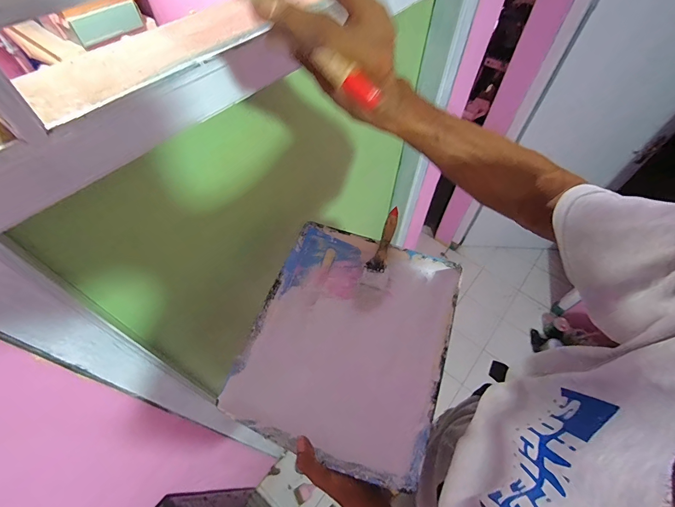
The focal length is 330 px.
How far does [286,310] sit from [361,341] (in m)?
0.140

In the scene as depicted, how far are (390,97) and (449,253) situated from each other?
259.7 centimetres

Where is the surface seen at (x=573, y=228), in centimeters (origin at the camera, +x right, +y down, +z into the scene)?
(22.4, -2.3, 31.4)

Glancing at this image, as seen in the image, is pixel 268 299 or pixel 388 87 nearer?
pixel 388 87

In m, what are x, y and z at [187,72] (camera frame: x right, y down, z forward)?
(-0.136, -0.164, 0.301)

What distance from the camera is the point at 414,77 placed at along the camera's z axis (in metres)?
0.832

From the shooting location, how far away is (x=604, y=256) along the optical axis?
0.949 feet

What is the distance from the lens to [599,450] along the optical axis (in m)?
0.218

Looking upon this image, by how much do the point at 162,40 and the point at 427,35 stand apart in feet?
2.061

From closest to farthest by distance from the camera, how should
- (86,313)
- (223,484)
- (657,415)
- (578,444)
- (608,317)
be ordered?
(657,415), (578,444), (608,317), (86,313), (223,484)

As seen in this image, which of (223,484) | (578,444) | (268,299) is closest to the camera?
(578,444)

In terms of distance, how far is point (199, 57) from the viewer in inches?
12.22

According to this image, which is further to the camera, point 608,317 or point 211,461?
point 211,461

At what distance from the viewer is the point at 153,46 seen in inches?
12.53

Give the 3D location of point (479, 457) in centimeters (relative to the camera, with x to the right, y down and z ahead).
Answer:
(15.7, 22.5, 36.5)

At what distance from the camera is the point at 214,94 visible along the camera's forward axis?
13.10 inches

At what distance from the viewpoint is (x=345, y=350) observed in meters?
0.575

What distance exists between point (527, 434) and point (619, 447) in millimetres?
97

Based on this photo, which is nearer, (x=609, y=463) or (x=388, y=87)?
(x=609, y=463)

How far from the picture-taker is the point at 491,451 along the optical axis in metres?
0.351

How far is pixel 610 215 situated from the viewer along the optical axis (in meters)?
0.286

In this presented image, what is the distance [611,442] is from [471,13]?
2.602 ft

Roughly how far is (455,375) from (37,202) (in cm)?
236.5
